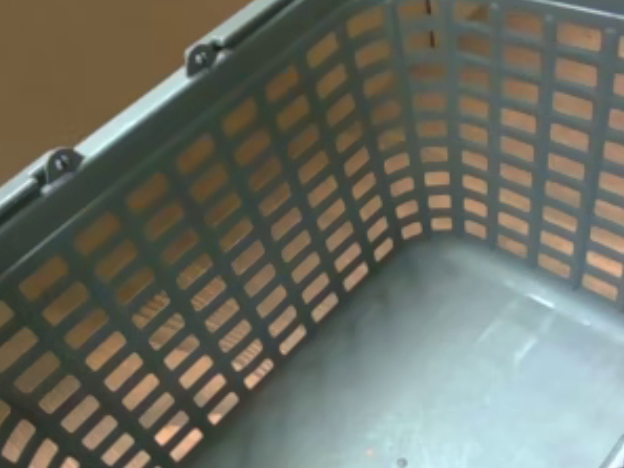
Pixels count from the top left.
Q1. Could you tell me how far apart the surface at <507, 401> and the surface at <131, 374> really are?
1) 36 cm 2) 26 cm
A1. 2

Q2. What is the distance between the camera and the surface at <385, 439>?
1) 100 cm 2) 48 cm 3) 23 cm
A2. 2

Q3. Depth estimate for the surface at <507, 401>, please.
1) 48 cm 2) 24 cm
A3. 1

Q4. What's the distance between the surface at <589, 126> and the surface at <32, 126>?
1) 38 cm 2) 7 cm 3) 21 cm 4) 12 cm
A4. 1

